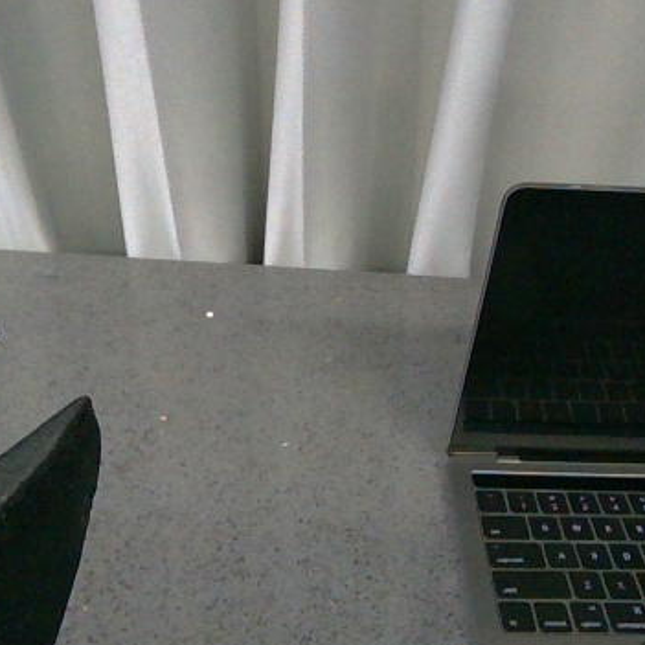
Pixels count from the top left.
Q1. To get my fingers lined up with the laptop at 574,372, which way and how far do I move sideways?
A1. 5.2 in right

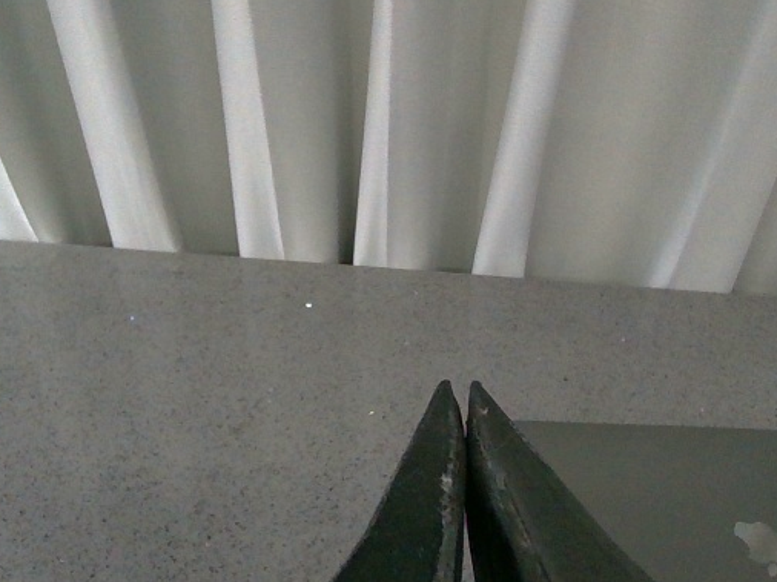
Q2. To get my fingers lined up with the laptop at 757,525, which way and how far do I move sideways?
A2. 9.2 in right

